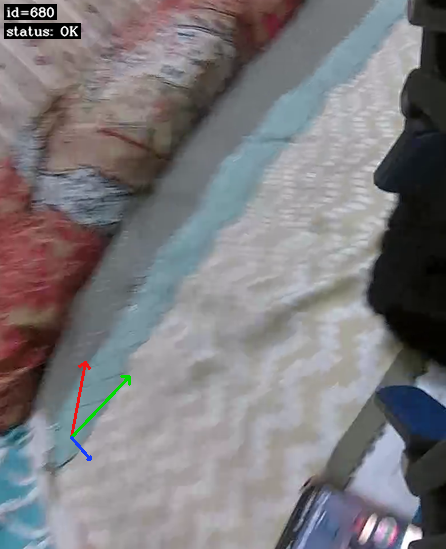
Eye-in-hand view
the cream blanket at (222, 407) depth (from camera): 11.9 in
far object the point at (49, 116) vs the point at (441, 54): the point at (49, 116)
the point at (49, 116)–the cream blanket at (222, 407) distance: 32.1 in
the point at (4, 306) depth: 23.7 in
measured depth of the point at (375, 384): 8.8 in
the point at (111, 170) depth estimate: 25.2 in
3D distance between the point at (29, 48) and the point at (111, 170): 30.2 in
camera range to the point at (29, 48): 41.2 in
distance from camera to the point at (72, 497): 15.3 in
